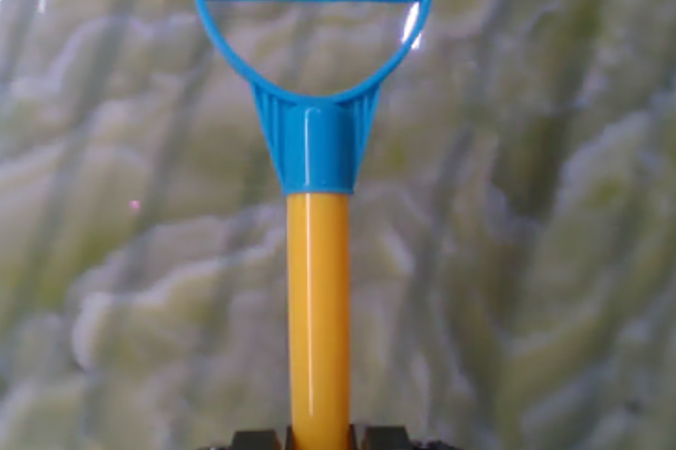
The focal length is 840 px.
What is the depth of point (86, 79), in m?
0.371
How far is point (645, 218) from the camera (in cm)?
36.1
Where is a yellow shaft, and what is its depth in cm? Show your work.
Pixel: (319, 227)
Edges: (291, 332), (348, 331)
Size in the image = √((348 − 291)² + (332 − 331)²) = 57 px
Real size ≈ 1.1 cm
Distance from the camera = focal length × real size ÷ size in the image = 840 × 1.1 ÷ 57 = 16.2 cm
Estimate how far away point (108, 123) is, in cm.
36.8
